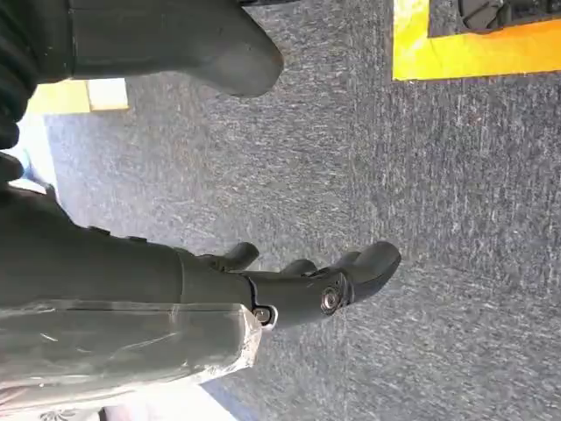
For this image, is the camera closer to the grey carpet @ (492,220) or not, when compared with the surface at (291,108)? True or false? true
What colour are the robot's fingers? The robot's fingers are black.
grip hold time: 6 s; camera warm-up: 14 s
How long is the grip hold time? The grip hold time is 6 seconds.
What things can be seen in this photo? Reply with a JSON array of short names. ["robot hand with fingers", "carpet", "tape on the floor", "clear plastic tape", "dark object at the top right corner"]
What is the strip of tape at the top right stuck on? The strip of tape is on the carpet.
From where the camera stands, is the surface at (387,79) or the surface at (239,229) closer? That's the surface at (387,79).
